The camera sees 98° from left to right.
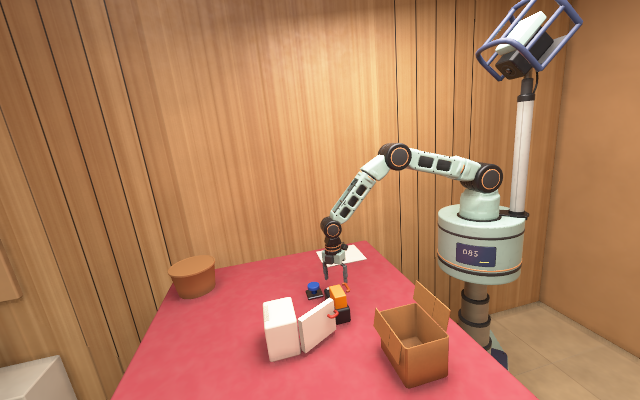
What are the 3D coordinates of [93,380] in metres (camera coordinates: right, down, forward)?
(-1.316, 1.048, 1.624)

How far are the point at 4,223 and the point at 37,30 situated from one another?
914 mm

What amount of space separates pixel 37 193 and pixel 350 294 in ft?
5.158

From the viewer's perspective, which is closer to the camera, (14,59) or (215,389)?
(215,389)

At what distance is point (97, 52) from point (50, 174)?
62.6 cm

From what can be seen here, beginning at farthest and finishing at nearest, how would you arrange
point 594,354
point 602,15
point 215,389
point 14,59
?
point 594,354 → point 602,15 → point 14,59 → point 215,389

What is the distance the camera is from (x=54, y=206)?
1.387 m

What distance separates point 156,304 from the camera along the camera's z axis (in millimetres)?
1612

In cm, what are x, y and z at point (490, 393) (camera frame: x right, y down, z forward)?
(43.1, 49.0, 70.8)

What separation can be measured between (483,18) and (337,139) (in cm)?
115.6

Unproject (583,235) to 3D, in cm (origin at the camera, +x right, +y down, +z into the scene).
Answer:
(184.0, 24.8, 195.3)

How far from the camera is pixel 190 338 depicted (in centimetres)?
101.3

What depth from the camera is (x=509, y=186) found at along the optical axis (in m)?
2.018

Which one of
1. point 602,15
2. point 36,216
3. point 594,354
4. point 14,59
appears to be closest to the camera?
point 14,59

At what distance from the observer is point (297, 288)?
49.76 inches

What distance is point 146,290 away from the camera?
1.582m

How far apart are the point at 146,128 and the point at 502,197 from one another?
2.304 m

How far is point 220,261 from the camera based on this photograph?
1.644 m

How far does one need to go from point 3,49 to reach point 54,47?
19.1cm

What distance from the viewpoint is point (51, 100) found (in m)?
1.292

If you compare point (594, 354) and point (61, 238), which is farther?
point (594, 354)

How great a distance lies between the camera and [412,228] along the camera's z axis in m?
1.904

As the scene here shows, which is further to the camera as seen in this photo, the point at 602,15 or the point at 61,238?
the point at 602,15
